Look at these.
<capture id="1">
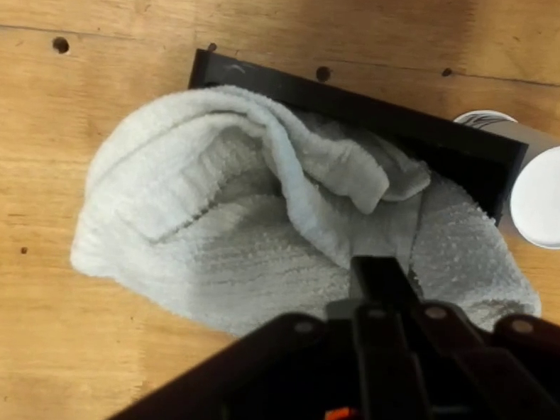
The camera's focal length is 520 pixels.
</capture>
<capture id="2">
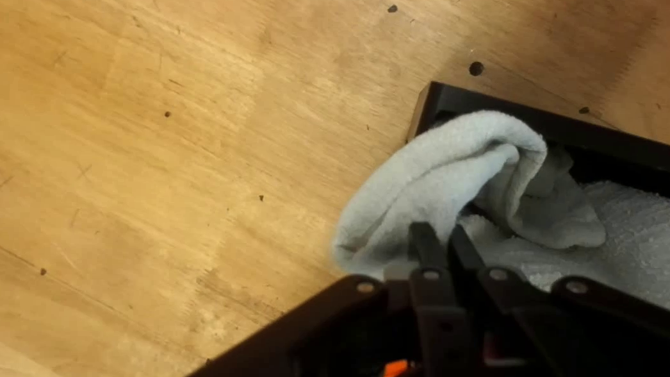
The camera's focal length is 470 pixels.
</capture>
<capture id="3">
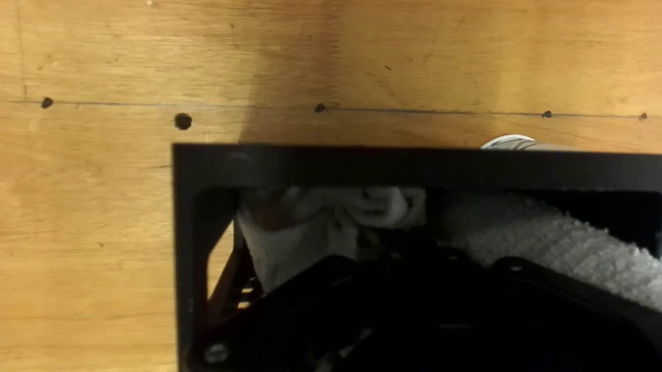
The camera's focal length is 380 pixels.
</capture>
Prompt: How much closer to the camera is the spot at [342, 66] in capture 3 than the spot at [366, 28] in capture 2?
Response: 10.3 centimetres.

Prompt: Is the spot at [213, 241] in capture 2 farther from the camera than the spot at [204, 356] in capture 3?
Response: Yes.

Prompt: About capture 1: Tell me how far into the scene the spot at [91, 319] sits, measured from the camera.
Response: 35.5 centimetres.

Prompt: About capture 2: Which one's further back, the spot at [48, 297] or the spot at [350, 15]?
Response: The spot at [48, 297].

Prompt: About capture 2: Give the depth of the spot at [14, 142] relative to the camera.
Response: 37.6 centimetres.

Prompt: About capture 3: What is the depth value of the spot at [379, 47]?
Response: 22.3 centimetres.

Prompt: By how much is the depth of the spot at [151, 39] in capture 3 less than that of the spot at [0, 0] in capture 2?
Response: 15.2 centimetres.

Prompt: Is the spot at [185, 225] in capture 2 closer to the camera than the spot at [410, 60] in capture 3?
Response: No.

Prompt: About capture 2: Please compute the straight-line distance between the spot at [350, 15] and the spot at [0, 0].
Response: 26.1 centimetres.

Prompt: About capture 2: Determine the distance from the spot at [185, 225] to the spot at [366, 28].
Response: 19.9 centimetres.

